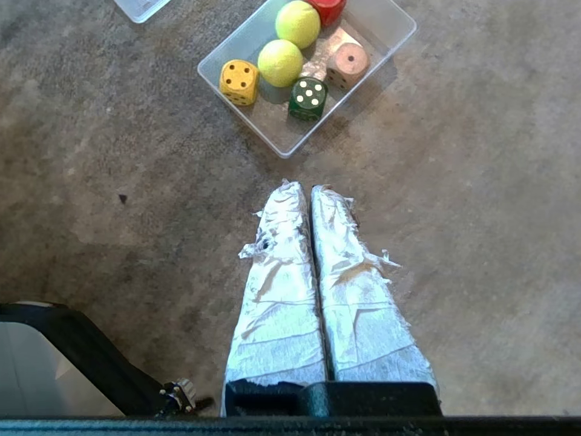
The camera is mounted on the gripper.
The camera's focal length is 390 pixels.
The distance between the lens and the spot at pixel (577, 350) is 61.0 centimetres.
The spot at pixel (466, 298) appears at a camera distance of 60.6 centimetres.
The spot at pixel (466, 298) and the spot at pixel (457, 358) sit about 9.3 centimetres from each other.
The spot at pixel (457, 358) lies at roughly 59.9 centimetres from the camera.
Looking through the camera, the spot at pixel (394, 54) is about 62.9 centimetres away.
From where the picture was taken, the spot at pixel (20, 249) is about 57.7 centimetres away.
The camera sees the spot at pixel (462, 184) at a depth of 61.8 centimetres.
